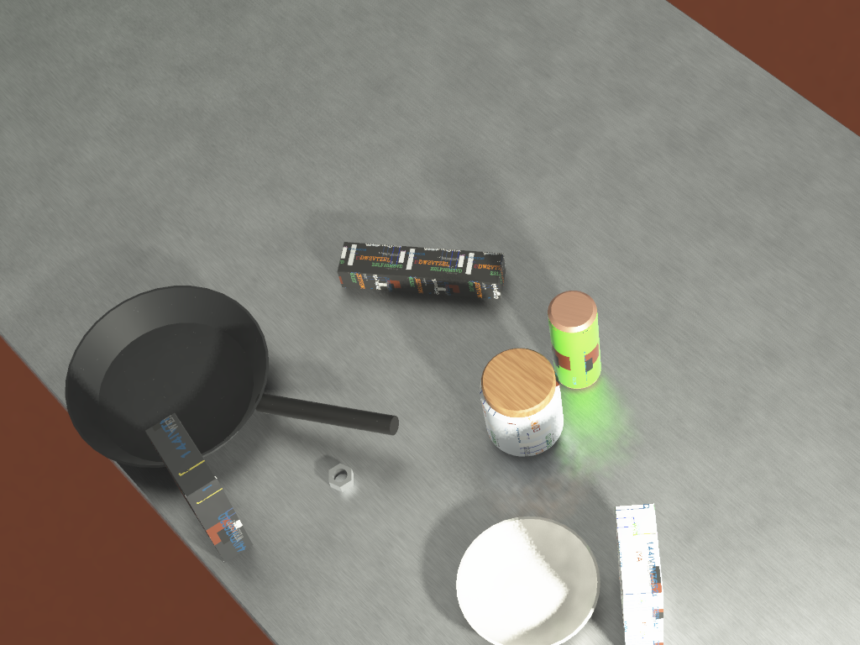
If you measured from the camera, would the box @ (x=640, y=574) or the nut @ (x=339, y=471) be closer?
the box

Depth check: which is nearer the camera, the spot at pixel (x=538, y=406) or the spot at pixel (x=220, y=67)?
the spot at pixel (x=538, y=406)

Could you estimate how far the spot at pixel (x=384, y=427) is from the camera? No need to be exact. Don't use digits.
one hundred seventy-seven centimetres

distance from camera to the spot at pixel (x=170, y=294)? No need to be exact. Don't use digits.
one hundred ninety-three centimetres

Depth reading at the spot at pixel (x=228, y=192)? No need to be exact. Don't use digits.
two hundred five centimetres

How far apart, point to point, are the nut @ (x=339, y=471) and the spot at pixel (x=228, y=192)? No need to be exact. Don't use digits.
forty-three centimetres

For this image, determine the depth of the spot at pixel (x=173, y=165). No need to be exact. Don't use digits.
two hundred eight centimetres

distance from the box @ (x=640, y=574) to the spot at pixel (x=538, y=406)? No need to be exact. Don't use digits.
twenty-five centimetres

